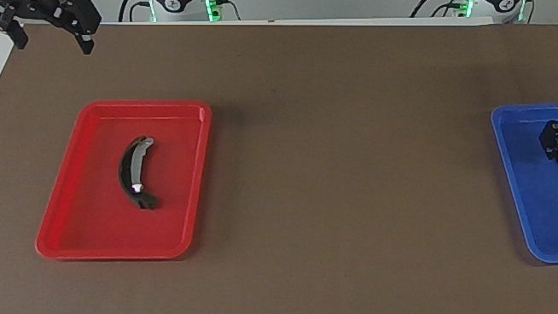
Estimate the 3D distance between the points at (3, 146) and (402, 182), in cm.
78.3
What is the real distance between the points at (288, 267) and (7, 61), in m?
0.797
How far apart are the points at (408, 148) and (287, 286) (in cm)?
35.8
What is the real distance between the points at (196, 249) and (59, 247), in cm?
23.5
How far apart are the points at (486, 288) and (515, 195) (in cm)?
18.8
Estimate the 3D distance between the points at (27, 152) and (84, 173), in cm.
13.6
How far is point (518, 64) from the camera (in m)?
1.177
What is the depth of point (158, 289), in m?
0.875
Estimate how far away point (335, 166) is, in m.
1.018
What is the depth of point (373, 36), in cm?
122.6
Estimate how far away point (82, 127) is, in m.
1.035
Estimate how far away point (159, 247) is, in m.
0.912
